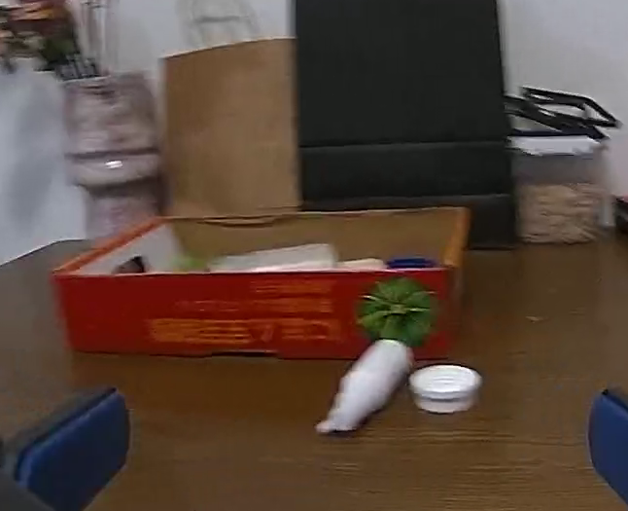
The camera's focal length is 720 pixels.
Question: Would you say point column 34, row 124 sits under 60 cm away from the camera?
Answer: no

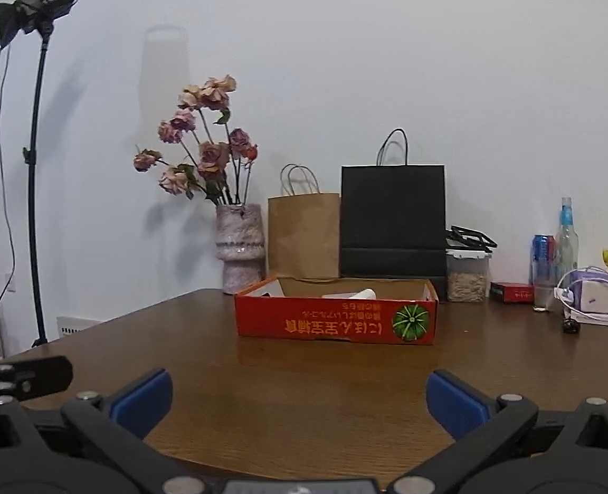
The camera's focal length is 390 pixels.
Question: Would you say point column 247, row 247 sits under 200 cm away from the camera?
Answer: yes

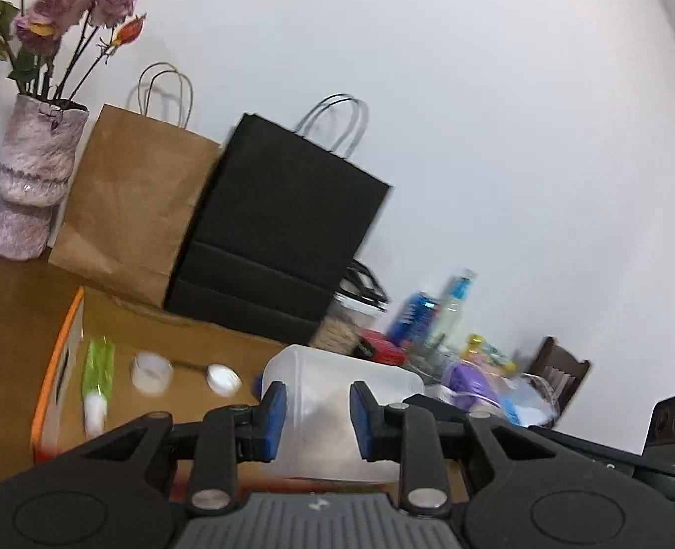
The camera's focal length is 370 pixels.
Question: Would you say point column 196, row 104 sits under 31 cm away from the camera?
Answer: no

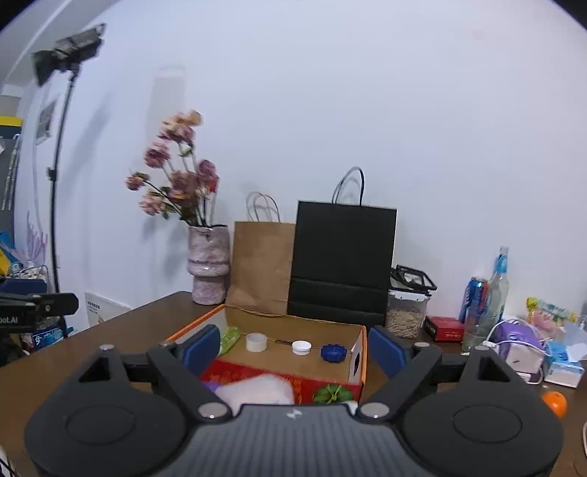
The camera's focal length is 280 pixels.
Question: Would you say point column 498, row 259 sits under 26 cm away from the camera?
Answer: no

